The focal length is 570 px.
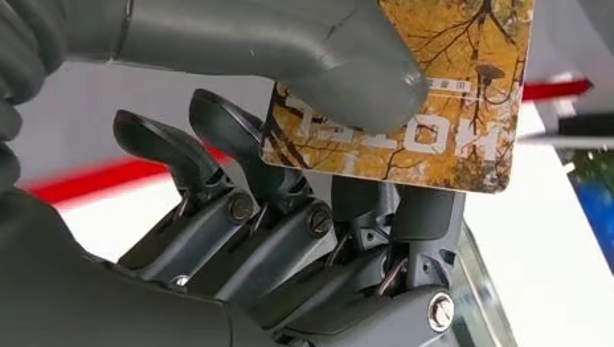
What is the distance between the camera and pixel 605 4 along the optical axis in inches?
46.87

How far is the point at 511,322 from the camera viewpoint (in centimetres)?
289.3

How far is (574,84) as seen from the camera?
123.0 centimetres

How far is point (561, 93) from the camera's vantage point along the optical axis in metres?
1.241
